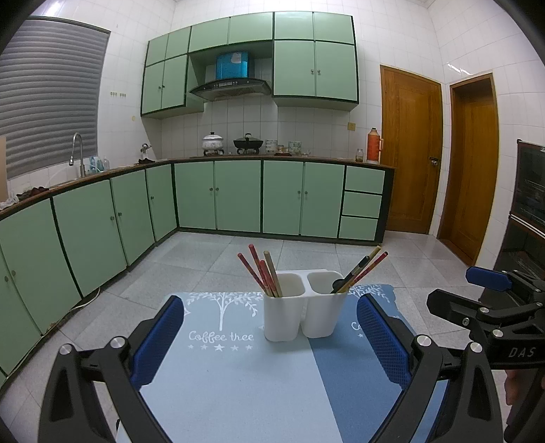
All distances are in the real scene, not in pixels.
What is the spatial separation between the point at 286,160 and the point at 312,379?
1.724 m

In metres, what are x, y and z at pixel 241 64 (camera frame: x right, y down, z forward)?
(-0.310, -1.624, 1.770)

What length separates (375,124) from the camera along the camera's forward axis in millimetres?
2037

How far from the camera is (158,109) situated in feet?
6.206

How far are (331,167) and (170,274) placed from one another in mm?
1557

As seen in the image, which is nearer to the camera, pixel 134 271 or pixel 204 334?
pixel 204 334

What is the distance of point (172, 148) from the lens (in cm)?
245.2

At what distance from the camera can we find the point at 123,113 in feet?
5.484

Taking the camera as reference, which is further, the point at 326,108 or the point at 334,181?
the point at 326,108

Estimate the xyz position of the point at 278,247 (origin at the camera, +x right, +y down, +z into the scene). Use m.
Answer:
(0.052, 0.231, 1.908)

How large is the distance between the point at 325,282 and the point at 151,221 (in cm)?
177.7

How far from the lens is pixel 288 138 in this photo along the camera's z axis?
2.242 metres

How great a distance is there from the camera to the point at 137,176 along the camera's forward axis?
1473 millimetres

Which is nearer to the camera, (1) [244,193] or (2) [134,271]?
(2) [134,271]

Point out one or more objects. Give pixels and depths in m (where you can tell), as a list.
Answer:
- dark cabinet (530, 213)
- white two-compartment utensil holder (298, 311): 0.342 m

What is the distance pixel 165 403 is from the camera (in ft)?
0.694

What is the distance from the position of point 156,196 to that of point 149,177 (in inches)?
8.17

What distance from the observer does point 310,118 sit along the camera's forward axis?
7.021 ft
